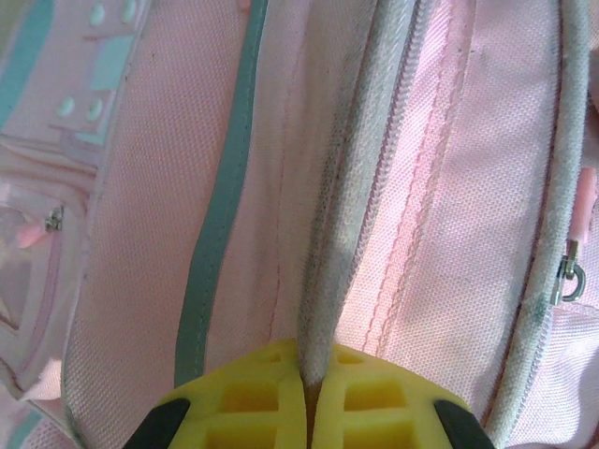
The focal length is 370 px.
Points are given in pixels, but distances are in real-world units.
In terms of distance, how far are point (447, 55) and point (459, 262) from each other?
0.177 ft

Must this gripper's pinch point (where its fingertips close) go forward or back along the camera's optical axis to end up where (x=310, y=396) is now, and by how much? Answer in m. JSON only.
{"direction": "back", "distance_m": 0.019}

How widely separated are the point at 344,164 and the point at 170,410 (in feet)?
0.180

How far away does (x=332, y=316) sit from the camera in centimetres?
7.5

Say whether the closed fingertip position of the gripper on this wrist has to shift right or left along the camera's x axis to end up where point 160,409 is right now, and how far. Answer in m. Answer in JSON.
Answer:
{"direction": "left", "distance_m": 0.024}

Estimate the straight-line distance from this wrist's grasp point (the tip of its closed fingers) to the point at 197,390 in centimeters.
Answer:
3.3

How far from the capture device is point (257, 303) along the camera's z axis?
0.340 feet

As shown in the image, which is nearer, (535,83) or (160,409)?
(160,409)

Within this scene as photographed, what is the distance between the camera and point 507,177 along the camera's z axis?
0.094 metres

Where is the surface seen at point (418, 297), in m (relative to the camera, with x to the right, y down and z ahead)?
(0.031, 0.019, 0.096)

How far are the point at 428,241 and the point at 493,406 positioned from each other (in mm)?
46

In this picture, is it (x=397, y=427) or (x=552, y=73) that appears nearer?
(x=397, y=427)

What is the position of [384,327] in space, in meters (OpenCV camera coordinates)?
(0.023, 0.026, 0.096)

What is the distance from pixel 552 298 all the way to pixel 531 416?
39 mm

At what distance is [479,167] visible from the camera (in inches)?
3.76

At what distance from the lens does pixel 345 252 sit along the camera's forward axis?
7.5cm

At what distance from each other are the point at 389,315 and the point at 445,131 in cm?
5.1

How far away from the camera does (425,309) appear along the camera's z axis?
0.314 feet

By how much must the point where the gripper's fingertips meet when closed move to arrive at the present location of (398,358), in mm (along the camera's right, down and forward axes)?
(25, 1, 4)

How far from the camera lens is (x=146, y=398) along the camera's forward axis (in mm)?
115

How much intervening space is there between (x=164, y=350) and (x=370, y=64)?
100 mm

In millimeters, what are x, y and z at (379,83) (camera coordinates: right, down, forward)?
(17, -29, 76)

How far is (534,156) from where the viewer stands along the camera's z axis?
9.3 cm

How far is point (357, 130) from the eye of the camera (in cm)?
7.5
